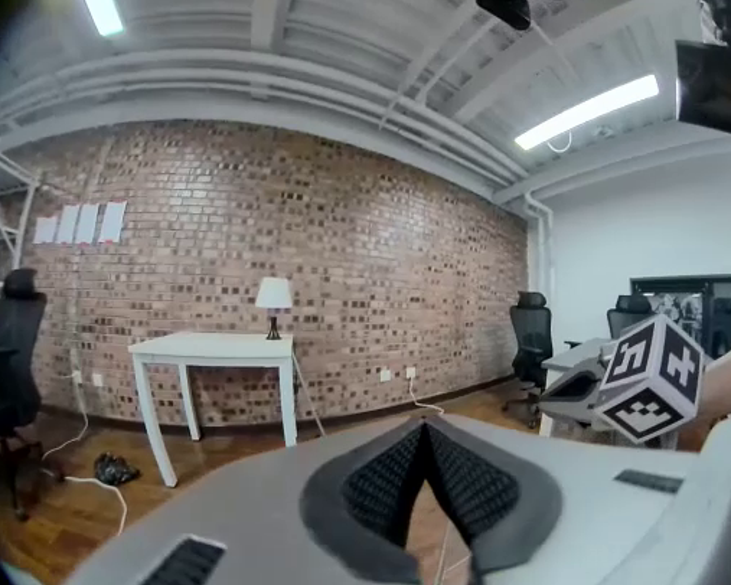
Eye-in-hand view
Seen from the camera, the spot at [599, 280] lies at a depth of 156.9 centimetres.
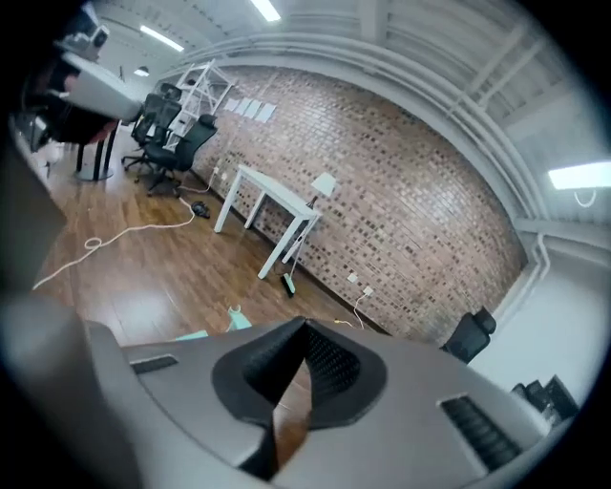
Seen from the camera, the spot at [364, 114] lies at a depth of 121.2 centimetres.
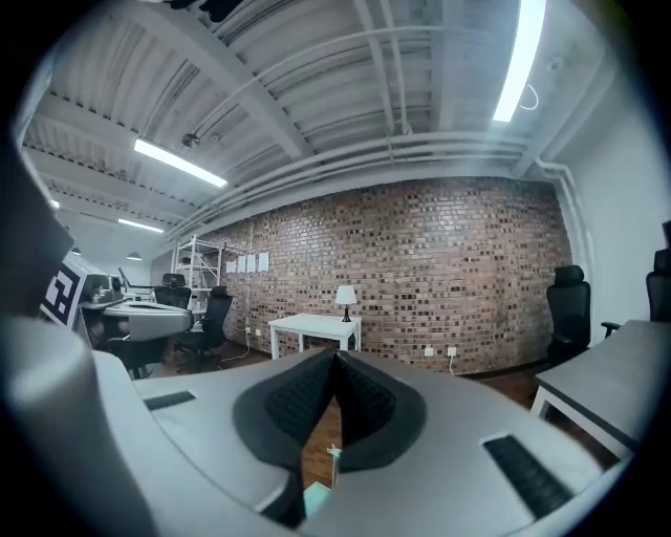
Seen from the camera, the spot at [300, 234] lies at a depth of 209.8 centimetres.
